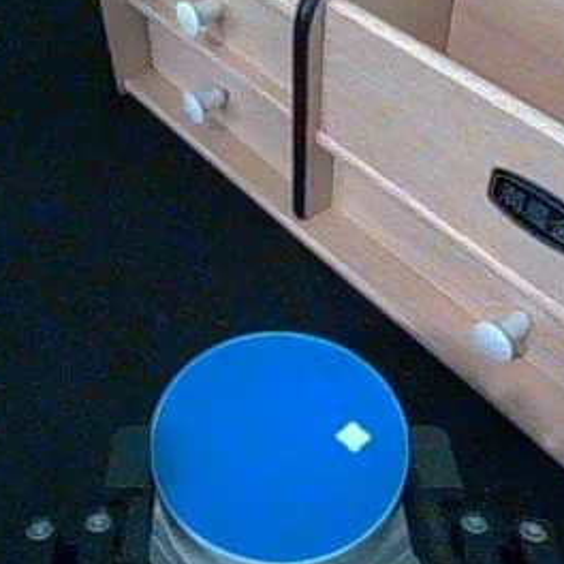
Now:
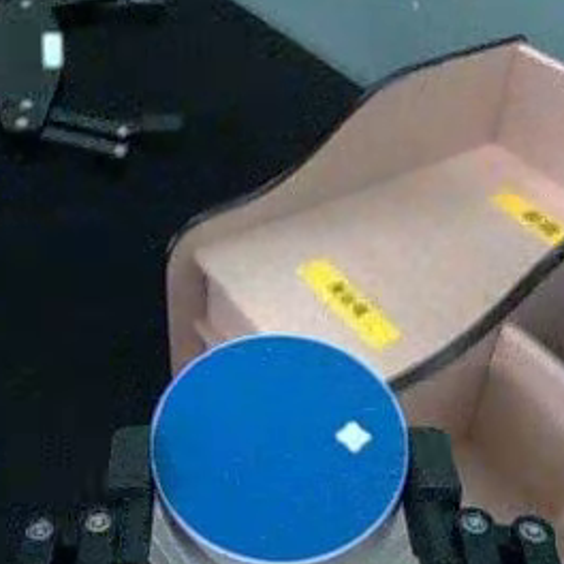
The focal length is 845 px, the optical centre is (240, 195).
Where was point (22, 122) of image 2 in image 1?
out of view
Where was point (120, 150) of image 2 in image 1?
out of view
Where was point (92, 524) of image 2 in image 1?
on the gripper
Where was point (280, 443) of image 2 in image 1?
moved
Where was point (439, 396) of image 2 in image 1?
out of view
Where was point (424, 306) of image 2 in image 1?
out of view
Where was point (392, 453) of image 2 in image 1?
on the gripper
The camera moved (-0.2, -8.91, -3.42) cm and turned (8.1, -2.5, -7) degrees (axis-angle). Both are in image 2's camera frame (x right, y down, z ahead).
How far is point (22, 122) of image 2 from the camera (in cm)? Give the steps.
Match in image 1: out of view, so can't triangulate
Depth ≈ 35.1 cm
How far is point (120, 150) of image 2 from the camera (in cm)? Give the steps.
Match in image 1: out of view, so can't triangulate
Depth ≈ 35.5 cm
